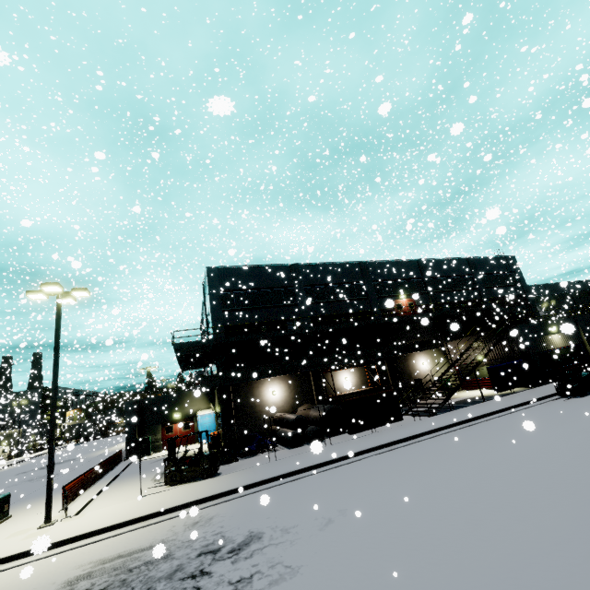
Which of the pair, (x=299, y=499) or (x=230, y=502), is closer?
(x=299, y=499)

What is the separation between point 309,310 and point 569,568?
78.3 ft

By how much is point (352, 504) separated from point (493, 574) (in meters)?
4.49

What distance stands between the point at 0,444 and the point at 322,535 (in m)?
74.1

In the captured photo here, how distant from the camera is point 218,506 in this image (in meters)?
11.1

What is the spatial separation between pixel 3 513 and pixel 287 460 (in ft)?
43.6

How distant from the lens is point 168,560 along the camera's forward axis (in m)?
7.84

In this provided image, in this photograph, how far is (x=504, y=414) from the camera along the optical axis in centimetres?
1692

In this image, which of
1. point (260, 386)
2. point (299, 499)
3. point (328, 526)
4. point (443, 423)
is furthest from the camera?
point (260, 386)

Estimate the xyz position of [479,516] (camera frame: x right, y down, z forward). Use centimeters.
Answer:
(447, 536, 714)

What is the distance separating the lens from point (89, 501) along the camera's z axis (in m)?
14.5

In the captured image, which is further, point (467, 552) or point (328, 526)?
point (328, 526)

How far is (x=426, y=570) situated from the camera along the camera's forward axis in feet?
18.6

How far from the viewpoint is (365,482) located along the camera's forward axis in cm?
1070

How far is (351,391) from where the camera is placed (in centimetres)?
2661

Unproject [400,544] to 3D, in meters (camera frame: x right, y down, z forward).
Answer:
(2.37, 5.60, 6.62)

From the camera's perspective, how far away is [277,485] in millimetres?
12164

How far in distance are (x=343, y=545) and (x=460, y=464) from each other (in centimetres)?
615

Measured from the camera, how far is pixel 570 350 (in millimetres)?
26375

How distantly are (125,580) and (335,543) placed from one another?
525 centimetres

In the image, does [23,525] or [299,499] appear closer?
[299,499]

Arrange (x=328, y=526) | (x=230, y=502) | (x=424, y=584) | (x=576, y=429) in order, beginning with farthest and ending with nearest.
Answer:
(x=576, y=429)
(x=230, y=502)
(x=328, y=526)
(x=424, y=584)

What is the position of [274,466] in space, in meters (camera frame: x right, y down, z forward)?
(-1.01, 8.30, 14.32)
